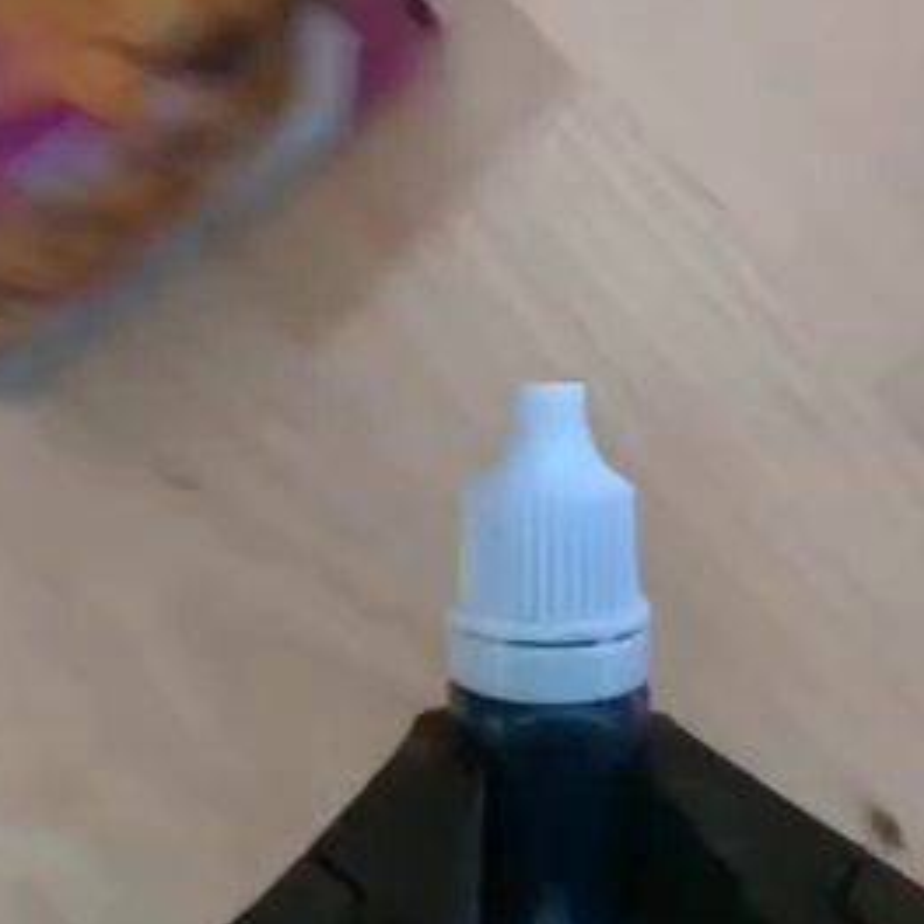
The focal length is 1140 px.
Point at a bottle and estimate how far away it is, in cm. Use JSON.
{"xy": [551, 610], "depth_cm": 9.4}
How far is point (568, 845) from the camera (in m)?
0.09
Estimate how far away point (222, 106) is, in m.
0.12
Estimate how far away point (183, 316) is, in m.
0.15
